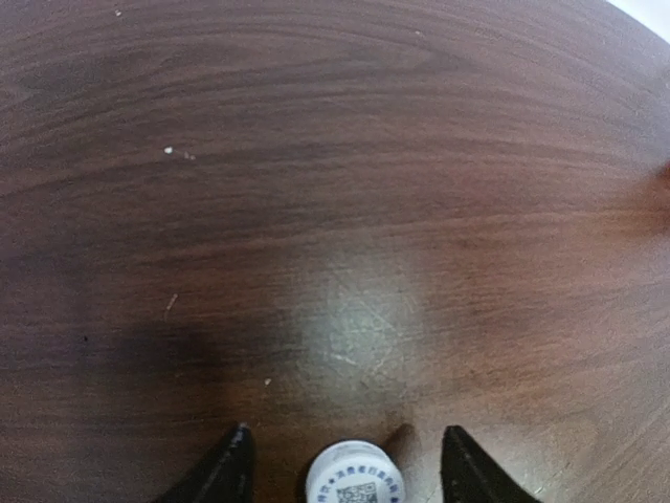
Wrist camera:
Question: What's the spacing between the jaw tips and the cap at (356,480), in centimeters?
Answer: 1.1 cm

